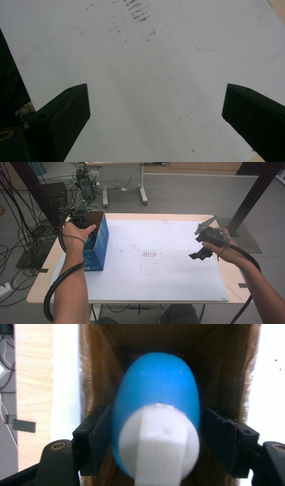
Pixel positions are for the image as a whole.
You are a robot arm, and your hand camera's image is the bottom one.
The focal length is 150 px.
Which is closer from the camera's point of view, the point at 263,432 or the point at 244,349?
the point at 244,349

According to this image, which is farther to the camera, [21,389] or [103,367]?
[21,389]

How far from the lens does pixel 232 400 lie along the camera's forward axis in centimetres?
8.3

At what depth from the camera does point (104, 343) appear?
0.116 m

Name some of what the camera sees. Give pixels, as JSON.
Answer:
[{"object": "blue-and-white egg-shaped toy", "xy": [156, 412]}]

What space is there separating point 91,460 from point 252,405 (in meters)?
0.274

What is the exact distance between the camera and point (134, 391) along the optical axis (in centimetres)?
8.0

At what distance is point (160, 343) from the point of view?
0.167 m

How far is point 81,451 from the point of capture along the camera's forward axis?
0.066 metres

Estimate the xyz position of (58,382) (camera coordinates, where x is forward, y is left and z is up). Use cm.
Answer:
(26.1, 15.2, 4.1)

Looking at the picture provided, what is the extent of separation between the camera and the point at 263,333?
0.232 m

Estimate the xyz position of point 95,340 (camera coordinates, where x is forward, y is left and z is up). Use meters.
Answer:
(0.097, 0.031, 0.043)

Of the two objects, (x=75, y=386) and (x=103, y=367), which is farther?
(x=75, y=386)

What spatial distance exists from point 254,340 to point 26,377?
344 millimetres

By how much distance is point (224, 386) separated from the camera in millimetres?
105

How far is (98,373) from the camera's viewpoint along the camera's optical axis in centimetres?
10.3

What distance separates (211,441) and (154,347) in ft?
0.465

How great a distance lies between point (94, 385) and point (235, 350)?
3.77 inches
